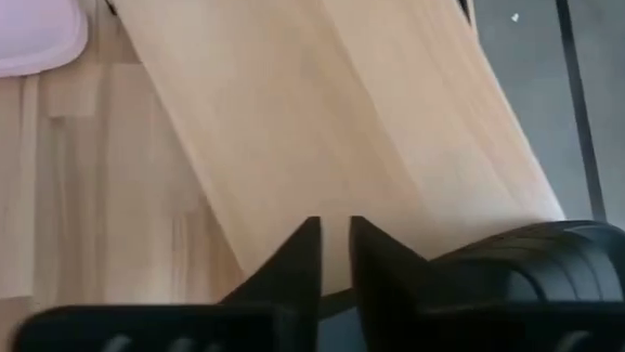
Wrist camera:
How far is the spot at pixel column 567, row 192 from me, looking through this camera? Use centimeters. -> Somewhere near 152.8 centimeters.
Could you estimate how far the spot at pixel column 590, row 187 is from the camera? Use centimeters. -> Roughly 156.3 centimeters.
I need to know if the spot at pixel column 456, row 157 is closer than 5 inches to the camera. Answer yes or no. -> No
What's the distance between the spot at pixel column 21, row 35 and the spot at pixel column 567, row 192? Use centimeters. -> Close to 184.3 centimeters.
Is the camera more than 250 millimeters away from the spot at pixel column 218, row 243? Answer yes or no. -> Yes
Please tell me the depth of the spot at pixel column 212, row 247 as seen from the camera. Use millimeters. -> The spot at pixel column 212, row 247 sits about 314 millimeters away.
